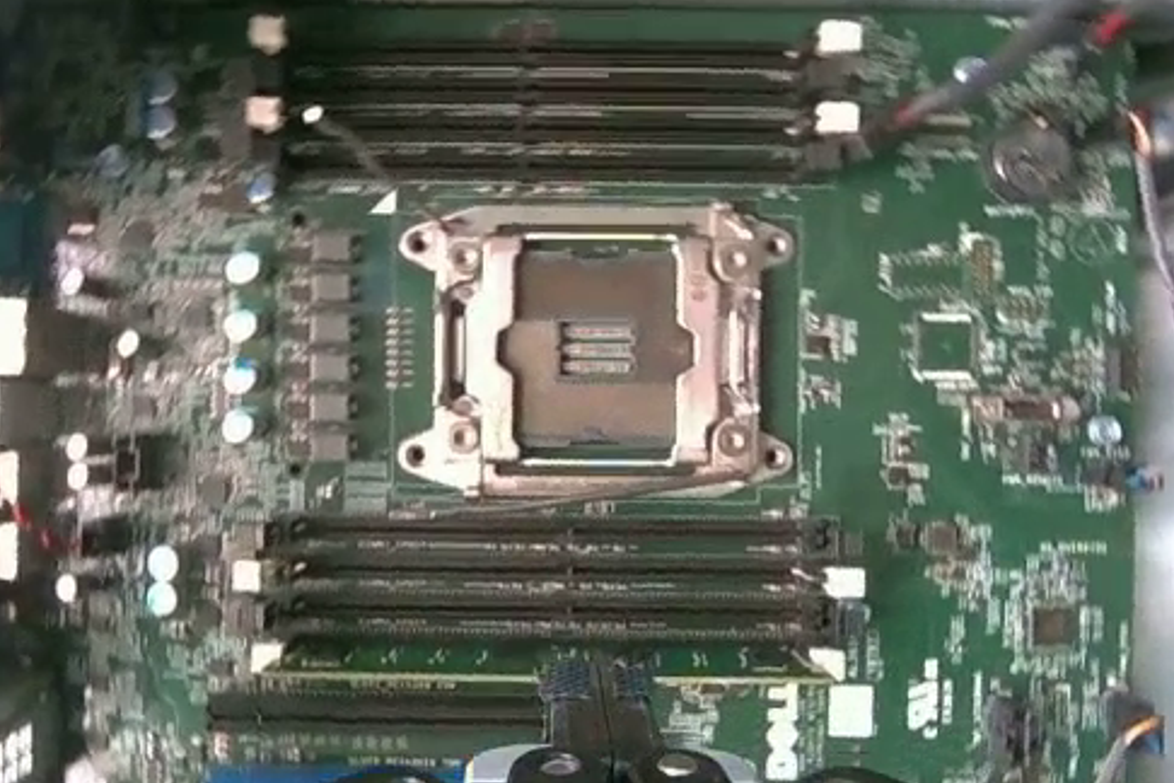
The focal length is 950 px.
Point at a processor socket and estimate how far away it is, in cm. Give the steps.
Pixel: (595, 329)
Edge pixels: (436, 350), (757, 350)
Size in pixels = 757 - 436 = 321 px
Physical size: about 8.4 cm
Distance from the camera = focal length * physical size / size in pixels = 950 * 8.4 / 321 = 24.9 cm
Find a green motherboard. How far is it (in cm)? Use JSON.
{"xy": [542, 341], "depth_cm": 25.0}
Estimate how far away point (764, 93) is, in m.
0.249
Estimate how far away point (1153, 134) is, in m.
0.266
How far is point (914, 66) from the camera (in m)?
0.254
